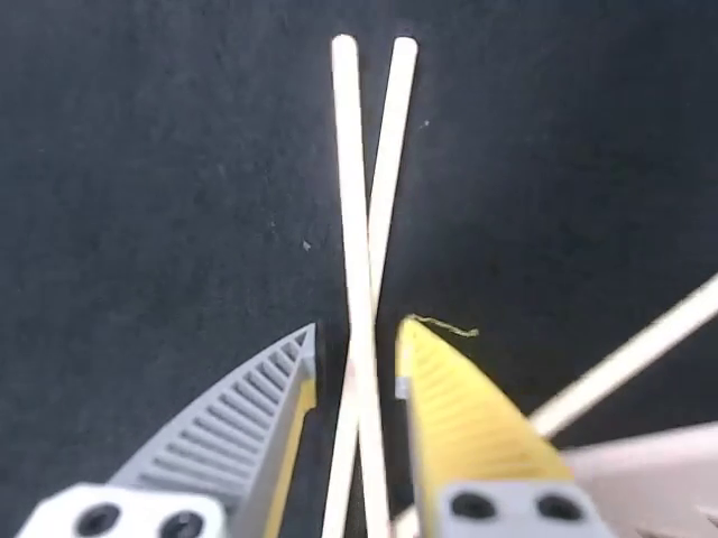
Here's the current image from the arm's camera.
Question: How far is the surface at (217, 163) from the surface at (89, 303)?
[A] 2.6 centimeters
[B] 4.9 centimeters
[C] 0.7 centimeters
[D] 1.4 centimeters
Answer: B

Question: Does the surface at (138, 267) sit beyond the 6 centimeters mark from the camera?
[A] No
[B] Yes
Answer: B

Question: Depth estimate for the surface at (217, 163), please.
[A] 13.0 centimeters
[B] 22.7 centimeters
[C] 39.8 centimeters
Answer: A

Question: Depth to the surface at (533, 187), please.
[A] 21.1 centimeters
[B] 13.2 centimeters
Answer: B

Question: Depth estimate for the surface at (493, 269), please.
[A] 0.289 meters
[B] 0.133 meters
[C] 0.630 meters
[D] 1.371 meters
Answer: B

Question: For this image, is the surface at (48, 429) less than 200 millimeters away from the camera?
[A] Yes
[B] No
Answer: A

